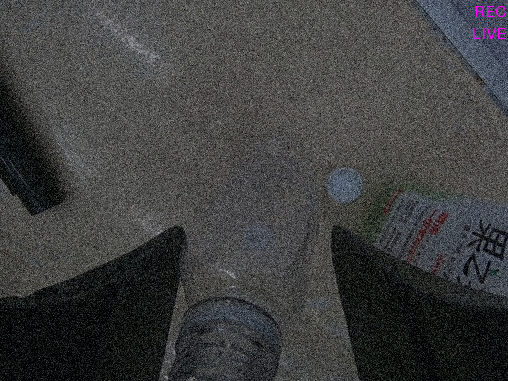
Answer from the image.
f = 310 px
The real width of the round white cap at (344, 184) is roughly 3 centimetres.
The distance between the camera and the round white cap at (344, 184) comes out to 27 centimetres.
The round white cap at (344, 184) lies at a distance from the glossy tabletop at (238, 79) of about 13 centimetres.
